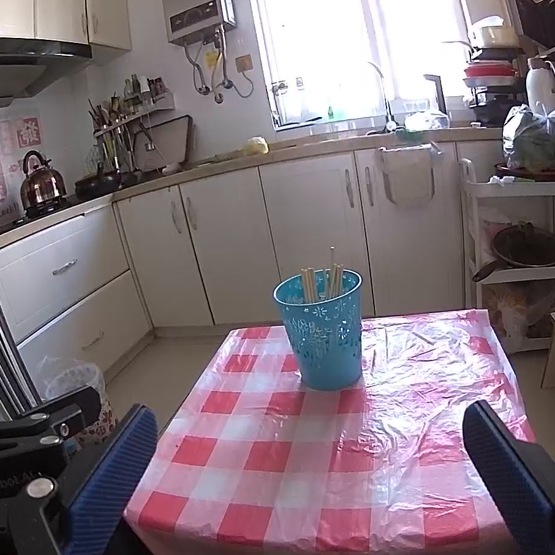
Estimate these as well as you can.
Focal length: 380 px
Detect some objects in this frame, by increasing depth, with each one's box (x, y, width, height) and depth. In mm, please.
- blue plastic basket: [274, 270, 87, 120], 534 mm
- metal kettle: [20, 150, 48, 61], 1354 mm
- black frying pan: [75, 161, 47, 40], 1592 mm

